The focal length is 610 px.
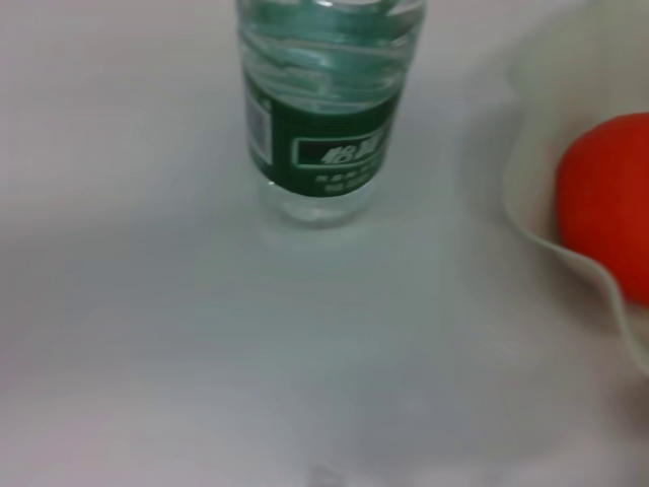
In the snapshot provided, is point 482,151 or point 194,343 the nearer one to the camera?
point 194,343

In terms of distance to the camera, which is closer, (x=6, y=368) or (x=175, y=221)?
(x=6, y=368)

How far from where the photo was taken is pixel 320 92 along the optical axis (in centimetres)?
19.6

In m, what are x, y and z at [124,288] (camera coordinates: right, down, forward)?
(-0.085, 0.018, 0.253)

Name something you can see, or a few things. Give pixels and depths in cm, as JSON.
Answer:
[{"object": "orange", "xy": [608, 203], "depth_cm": 23.7}]

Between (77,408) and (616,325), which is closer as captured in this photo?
(77,408)

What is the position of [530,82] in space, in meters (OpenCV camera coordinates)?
(0.083, -0.068, 0.258)

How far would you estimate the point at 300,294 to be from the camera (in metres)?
0.26

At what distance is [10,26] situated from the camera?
1.017 ft

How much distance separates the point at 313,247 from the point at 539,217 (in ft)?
0.32

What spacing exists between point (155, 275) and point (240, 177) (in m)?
0.06

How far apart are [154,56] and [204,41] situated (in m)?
0.03

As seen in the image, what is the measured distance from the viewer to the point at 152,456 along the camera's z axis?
0.739ft

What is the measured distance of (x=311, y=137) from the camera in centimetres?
21.4

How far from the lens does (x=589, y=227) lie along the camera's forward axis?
24.3 centimetres

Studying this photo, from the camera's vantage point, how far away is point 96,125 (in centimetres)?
28.7

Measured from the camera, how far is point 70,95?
294 millimetres
